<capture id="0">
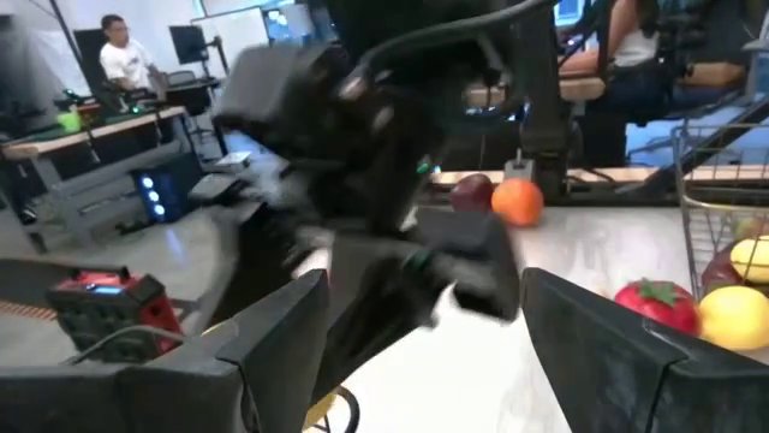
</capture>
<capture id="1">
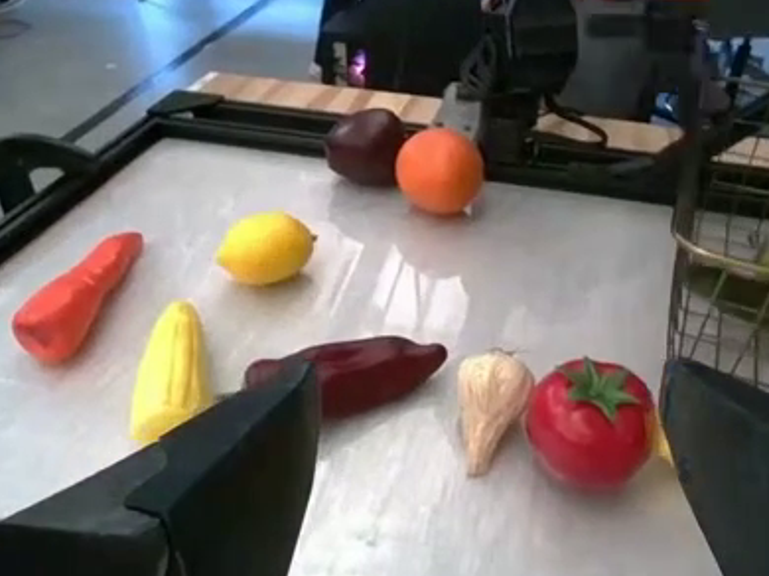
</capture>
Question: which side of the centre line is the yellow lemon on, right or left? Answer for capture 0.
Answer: right

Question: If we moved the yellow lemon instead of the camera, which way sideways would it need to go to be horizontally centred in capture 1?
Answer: right

